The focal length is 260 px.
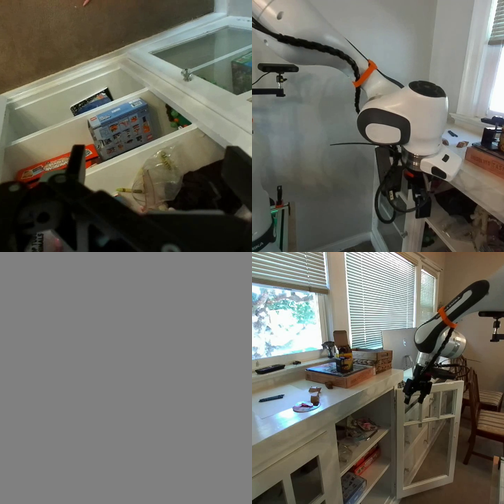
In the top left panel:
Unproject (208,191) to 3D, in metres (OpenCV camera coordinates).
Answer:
(0.197, 0.158, 0.636)

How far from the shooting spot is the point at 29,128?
1.072 m

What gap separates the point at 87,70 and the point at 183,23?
521 mm

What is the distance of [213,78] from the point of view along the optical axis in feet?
2.699

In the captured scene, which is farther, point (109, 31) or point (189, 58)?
point (109, 31)

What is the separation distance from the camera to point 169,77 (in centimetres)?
79.9

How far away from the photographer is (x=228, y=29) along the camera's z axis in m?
1.090

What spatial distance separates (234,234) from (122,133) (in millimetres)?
743

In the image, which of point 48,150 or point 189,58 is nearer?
point 48,150

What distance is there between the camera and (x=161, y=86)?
0.789 meters

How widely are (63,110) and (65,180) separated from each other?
100.9cm

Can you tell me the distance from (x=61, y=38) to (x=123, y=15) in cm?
28.6

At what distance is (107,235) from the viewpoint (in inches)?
3.19

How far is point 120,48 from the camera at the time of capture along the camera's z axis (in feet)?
3.870

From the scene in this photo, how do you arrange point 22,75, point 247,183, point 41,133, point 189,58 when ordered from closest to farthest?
1. point 247,183
2. point 41,133
3. point 189,58
4. point 22,75

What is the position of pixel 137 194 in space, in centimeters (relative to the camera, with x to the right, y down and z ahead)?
(2.7, 16.1, 61.0)

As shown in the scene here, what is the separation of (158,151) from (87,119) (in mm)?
301

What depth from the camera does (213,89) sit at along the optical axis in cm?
67.2

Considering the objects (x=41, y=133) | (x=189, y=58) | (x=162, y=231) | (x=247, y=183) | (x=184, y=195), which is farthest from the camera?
(x=189, y=58)

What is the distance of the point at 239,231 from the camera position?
90 mm

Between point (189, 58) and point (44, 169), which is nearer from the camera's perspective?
point (44, 169)

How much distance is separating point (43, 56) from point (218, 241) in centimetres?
111.5

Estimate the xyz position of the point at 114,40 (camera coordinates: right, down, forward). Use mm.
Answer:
(-56, -385, 1154)
